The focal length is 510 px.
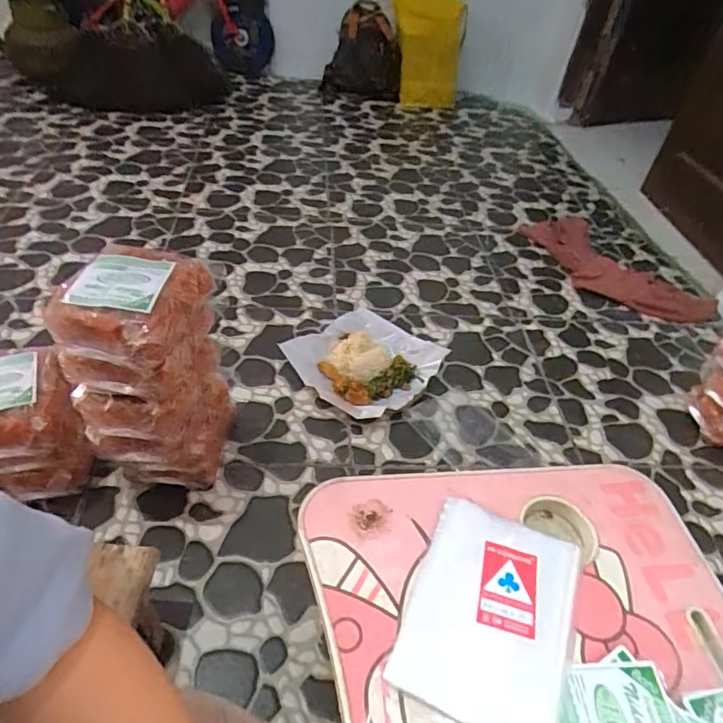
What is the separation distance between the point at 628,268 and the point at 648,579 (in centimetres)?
95.2

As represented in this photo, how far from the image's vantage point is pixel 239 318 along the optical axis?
1007 mm

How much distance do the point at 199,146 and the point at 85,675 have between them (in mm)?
1316

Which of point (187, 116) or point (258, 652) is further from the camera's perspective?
point (187, 116)

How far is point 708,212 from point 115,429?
144.8 centimetres

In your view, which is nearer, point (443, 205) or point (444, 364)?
point (444, 364)

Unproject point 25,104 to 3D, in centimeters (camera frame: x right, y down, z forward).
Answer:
(-85.5, -65.4, 130.2)

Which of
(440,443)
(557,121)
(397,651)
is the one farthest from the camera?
(557,121)

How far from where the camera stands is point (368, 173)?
4.493 ft

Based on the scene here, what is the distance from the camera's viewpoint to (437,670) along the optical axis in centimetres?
40.4

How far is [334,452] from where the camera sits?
836mm

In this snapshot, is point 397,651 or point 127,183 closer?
point 397,651

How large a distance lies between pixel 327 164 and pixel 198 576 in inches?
42.61

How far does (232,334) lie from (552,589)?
720 mm

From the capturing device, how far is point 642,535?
502mm

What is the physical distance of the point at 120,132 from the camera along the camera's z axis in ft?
4.190

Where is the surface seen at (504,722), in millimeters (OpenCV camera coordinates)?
(106, 269, 380)

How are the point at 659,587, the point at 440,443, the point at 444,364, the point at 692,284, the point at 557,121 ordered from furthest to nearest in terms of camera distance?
the point at 557,121
the point at 692,284
the point at 444,364
the point at 440,443
the point at 659,587

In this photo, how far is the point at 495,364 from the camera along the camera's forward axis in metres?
0.993

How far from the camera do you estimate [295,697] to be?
1.952ft

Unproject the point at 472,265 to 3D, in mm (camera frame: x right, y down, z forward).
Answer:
(259, -223, 1192)

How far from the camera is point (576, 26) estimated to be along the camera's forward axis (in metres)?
1.562

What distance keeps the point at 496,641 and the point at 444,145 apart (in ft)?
4.627
